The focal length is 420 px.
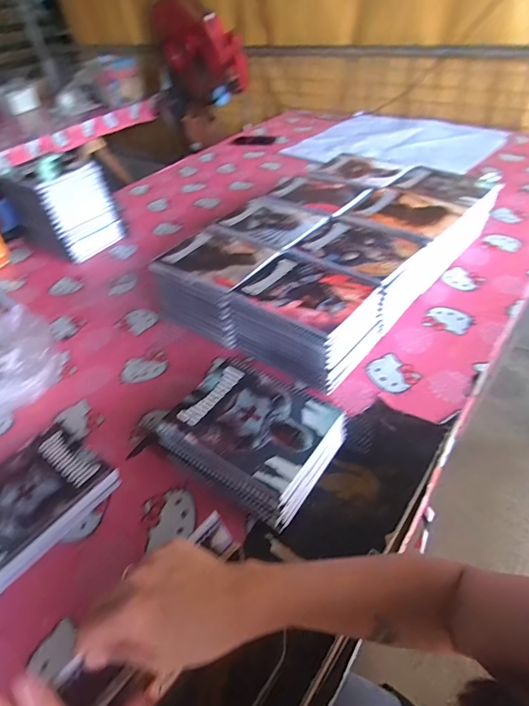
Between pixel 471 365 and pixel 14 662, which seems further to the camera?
pixel 471 365

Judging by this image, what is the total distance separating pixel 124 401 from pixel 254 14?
83.37 inches

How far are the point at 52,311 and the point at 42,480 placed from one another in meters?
0.482

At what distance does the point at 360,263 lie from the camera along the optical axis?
749 millimetres

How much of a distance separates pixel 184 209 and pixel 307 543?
1032 mm

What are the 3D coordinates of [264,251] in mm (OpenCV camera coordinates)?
(1, -196, 808)

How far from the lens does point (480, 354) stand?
2.384ft

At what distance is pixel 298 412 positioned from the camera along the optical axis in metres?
0.559

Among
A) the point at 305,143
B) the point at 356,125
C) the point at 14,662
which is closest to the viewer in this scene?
the point at 14,662

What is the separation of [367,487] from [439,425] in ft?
0.522

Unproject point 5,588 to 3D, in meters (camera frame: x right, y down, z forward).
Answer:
(-0.312, 0.283, 0.506)

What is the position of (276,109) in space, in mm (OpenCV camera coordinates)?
(64, -1257, 2169)

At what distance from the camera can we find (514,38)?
1.599 m

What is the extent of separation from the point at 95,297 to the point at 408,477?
76.9 centimetres

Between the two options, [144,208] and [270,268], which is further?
[144,208]

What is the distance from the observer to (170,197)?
4.361ft

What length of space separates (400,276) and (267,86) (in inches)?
72.23

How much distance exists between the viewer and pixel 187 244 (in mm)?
848

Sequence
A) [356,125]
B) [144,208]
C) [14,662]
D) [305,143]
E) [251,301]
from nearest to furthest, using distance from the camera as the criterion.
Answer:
[14,662] < [251,301] < [144,208] < [305,143] < [356,125]

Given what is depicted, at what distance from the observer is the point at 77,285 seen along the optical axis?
100.7 centimetres

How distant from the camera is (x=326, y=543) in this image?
51.6cm

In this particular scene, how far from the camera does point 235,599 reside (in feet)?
1.035

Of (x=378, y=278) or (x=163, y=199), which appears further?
(x=163, y=199)
